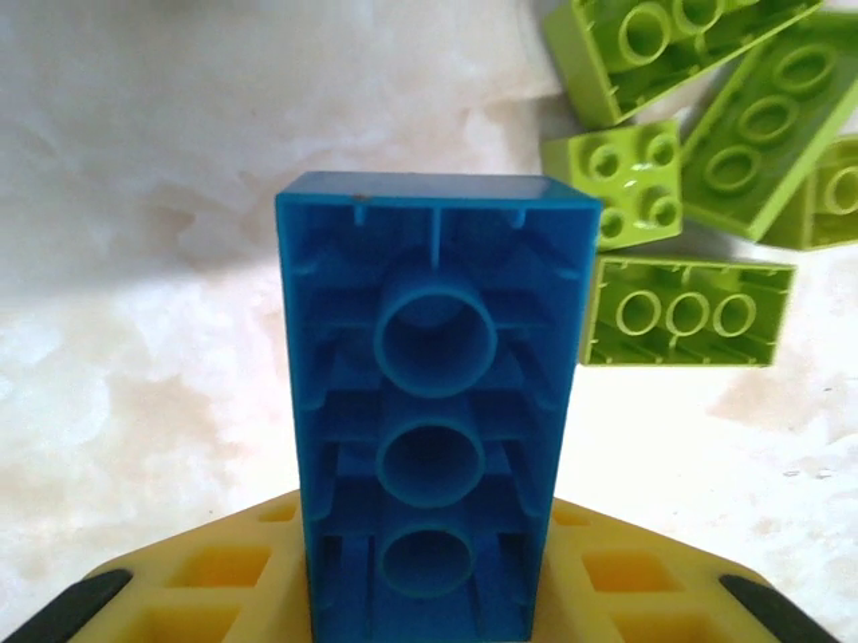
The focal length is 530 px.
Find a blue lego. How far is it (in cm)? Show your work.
Location: (436, 288)
Edges: (294, 407), (566, 407)
Size in the image = 566 − 294 = 272 px
Real size ≈ 3.2 cm
Distance = focal length × real size ÷ size in the image = 530 × 3.2 ÷ 272 = 6.2 cm
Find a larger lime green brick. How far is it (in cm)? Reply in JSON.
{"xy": [791, 94], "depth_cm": 14.3}
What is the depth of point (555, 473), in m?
0.066
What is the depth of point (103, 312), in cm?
14.4
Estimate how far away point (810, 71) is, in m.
0.143
